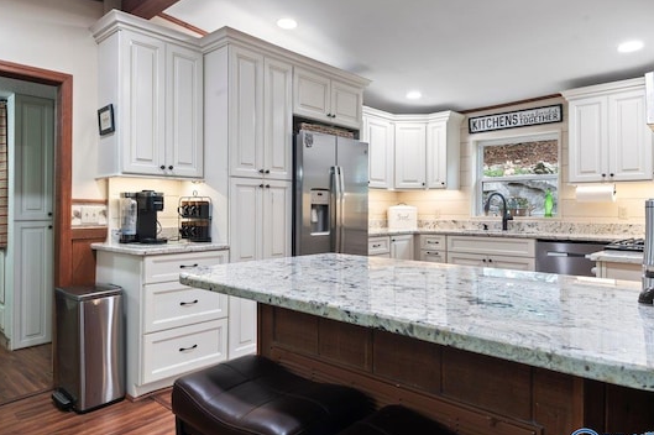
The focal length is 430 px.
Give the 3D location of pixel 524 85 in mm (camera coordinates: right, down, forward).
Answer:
(2040, -1367, 4594)

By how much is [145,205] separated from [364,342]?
2099 mm

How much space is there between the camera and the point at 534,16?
3044 mm

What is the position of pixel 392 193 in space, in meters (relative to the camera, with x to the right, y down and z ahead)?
(0.87, -0.33, 5.86)

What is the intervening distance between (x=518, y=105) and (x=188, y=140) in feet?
12.9

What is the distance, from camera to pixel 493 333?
783 mm

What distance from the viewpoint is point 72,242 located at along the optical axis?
9.03 ft

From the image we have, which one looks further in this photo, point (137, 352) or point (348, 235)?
point (348, 235)

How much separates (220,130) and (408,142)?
298cm

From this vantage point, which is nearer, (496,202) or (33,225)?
(33,225)

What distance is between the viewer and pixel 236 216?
304cm

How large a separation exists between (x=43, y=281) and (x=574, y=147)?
204 inches

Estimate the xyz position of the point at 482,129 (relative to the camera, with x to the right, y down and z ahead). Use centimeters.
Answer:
(191, -109, 545)

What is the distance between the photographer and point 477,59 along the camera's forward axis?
3877 millimetres

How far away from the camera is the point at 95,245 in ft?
9.27

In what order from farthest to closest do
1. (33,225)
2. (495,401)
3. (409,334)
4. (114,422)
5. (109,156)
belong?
(33,225) → (109,156) → (114,422) → (495,401) → (409,334)

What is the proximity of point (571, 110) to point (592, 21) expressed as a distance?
151cm

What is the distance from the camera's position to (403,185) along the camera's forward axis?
17.7 ft

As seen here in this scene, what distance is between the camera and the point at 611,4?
289 cm

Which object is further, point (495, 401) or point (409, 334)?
point (495, 401)

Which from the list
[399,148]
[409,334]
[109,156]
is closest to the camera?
[409,334]

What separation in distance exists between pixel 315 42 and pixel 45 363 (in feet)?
10.8

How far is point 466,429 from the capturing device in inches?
41.6
